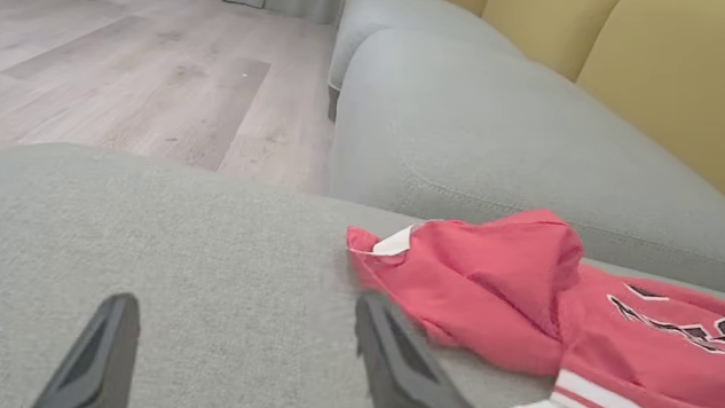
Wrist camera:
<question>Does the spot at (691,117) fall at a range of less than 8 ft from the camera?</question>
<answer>yes</answer>
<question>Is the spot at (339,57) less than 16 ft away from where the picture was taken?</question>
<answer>yes</answer>
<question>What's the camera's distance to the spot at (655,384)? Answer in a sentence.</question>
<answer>The camera is separated from the spot at (655,384) by 1.0 ft.</answer>
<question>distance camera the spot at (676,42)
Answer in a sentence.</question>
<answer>The photo places the spot at (676,42) at a depth of 4.4 ft.</answer>
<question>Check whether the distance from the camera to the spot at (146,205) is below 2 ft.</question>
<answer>yes</answer>
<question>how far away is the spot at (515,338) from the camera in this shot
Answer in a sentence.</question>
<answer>By my estimate, the spot at (515,338) is 1.0 ft from the camera.</answer>
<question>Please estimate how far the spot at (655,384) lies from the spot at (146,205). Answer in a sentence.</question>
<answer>Measured point to point, the spot at (655,384) and the spot at (146,205) are 1.1 ft apart.</answer>
